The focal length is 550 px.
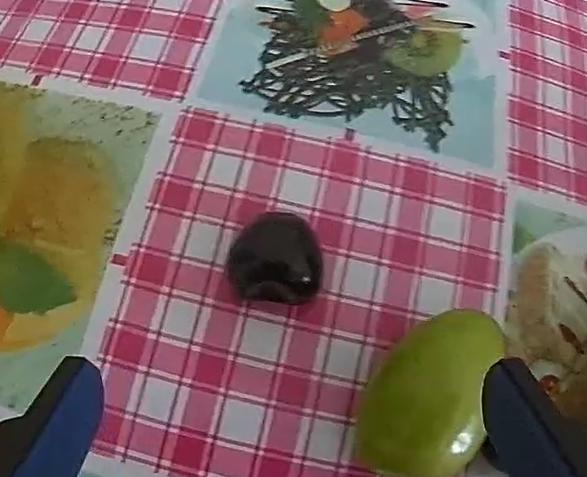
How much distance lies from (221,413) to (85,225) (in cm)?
7.5

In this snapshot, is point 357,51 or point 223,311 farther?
point 357,51

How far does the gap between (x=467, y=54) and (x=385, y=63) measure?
0.04 meters

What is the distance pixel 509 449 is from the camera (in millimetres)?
94

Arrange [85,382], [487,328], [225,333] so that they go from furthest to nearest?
1. [225,333]
2. [487,328]
3. [85,382]

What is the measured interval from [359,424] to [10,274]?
12.0cm

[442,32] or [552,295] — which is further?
[442,32]

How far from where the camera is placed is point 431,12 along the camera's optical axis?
21.4 cm

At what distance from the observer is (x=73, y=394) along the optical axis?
0.09 metres

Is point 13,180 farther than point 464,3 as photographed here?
No

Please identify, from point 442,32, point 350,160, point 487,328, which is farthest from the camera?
point 442,32

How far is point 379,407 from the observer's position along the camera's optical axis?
0.13 m

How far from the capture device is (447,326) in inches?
5.56

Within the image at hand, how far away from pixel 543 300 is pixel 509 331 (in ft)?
0.06

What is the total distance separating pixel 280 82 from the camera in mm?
196

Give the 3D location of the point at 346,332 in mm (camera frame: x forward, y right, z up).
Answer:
(168, 16, -29)

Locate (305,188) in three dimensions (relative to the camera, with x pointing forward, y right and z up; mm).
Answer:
(182, 4, 17)

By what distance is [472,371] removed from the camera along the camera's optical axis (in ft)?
0.45

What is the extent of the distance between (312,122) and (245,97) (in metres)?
0.03

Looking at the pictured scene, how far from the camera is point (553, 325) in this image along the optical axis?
6.82 inches

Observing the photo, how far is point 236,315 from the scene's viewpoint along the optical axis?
0.17 meters

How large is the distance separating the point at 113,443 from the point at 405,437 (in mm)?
85

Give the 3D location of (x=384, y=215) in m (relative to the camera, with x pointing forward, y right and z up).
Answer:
(0.181, 0.031, 0.007)
